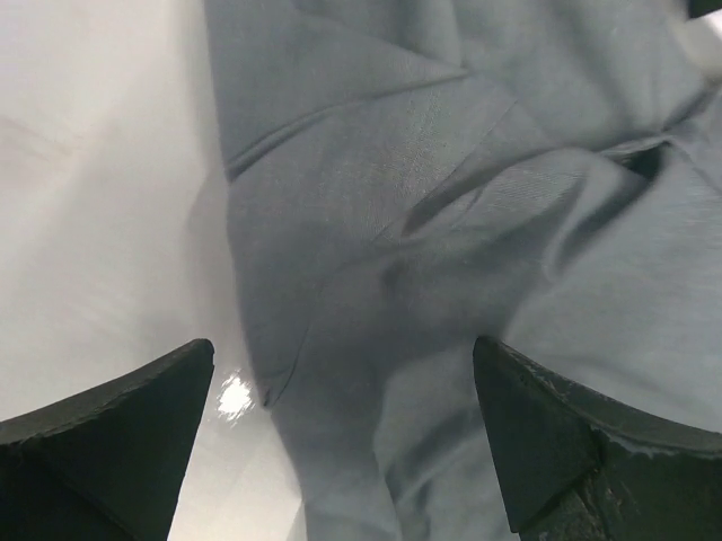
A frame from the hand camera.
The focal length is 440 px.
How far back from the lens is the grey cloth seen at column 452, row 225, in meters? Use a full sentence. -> Looking through the camera, the grey cloth seen at column 452, row 225 is about 0.181 meters away.
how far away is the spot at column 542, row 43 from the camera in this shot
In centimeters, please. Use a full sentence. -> Measured from the camera, the spot at column 542, row 43 is 17.9 centimeters away.
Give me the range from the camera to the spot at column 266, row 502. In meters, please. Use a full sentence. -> Measured from the camera, the spot at column 266, row 502 is 0.183 meters away.
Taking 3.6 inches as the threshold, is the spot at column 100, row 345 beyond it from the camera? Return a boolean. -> True
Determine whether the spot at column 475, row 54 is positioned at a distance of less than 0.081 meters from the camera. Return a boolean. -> False
